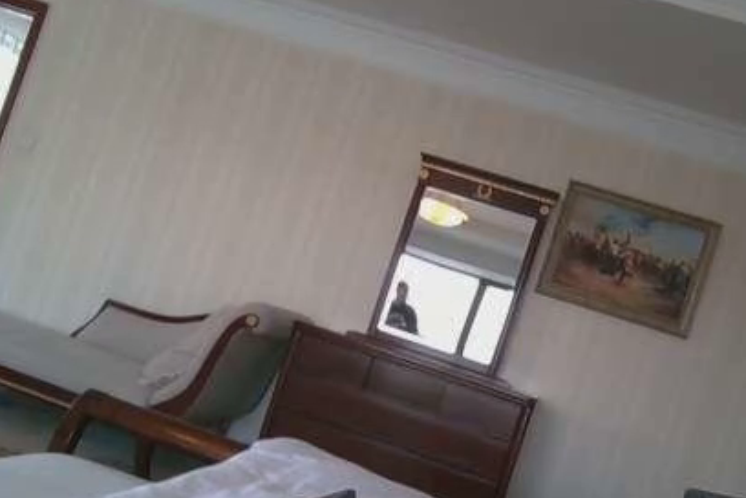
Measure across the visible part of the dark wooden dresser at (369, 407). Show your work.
Actual size ≈ 111.9 cm
Edges: (280, 377), (516, 457)
Size in pixels = √((516 - 280)² + (457 - 377)²) = 249 px
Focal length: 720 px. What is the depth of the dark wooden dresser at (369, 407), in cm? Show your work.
Depth = focal length × actual size / size in pixels = 720 × 111.9 / 249 = 323.6 cm
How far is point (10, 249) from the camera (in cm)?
386.5
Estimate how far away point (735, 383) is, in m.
3.553
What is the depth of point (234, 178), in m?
3.809
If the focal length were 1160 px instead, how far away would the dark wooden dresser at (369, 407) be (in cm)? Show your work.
Depth = focal length × actual size / size in pixels = 1160 × 111.9 / 249 = 521.3 cm
